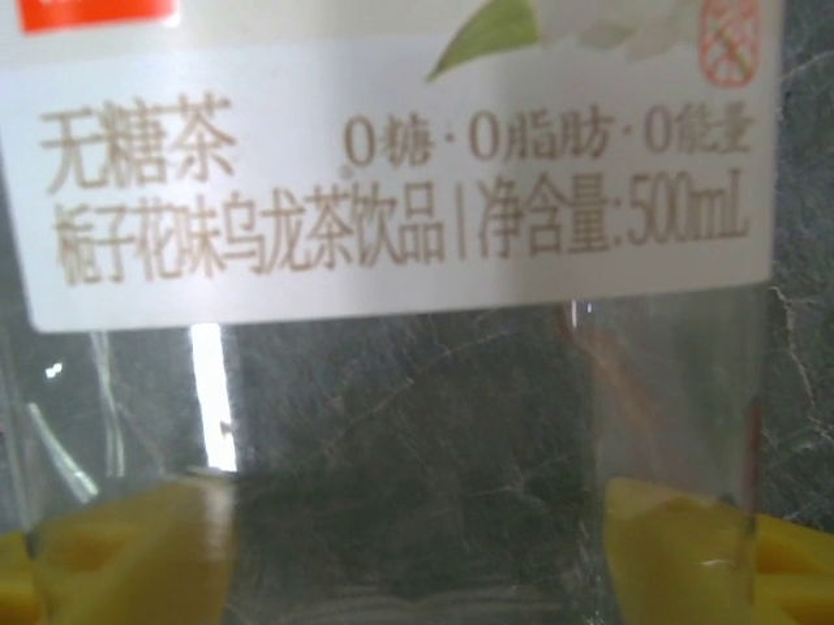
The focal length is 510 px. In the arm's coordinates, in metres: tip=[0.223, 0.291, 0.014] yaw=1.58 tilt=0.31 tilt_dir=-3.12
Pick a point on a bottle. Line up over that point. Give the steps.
Bottle: at (360, 435)
Spot straight below the gripper: (424, 499)
Gap right in the picture ≈ -0.011 m
Gap up in the picture ≈ 0.013 m
Picture right, in the arm's axes = (cos(yaw), sin(yaw)) = (cos(1.58), sin(1.58)) = (-0.009, 1.000)
Picture up, in the arm's axes = (-sin(yaw), cos(yaw)) = (-1.000, -0.009)
Move = gap right × picture right + gap up × picture up = -0.011 × (-0.009, 1.000) + 0.013 × (-1.000, -0.009) = (-0.013, -0.011) m
Target = tip + move = (0.223, 0.291) + (-0.013, -0.011) = (0.210, 0.280) m
Length of the move = √((-0.013)² + (-0.011)²) = 0.017 m
Lined up to begin with (within 0.02 m)? 0.017 < 0.02, so yes
